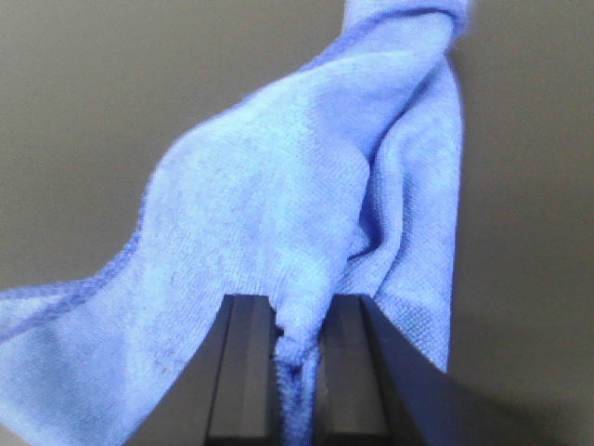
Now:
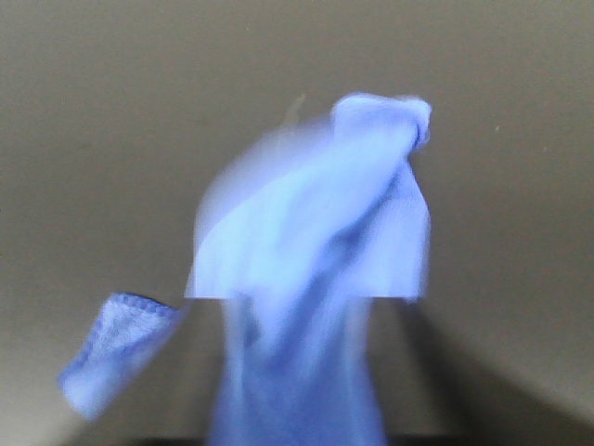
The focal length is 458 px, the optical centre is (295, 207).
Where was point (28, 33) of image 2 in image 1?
out of view
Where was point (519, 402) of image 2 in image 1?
on the gripper
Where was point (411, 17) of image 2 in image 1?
out of view
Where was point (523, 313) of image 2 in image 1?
out of view
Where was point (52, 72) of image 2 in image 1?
[260, 21]
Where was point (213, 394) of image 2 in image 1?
on the gripper
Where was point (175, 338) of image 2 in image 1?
on the gripper
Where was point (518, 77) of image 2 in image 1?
out of view
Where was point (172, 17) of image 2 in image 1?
out of view
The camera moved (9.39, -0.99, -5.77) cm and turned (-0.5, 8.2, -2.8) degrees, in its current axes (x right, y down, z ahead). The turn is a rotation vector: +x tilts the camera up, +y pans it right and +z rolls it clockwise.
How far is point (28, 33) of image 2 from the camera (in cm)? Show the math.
Match in image 1: out of view, so can't triangulate
Estimated depth ≈ 26.7 cm
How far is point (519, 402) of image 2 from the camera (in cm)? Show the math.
Match in image 1: it moves with the camera, so can't triangulate
Estimated depth ≈ 6.8 cm
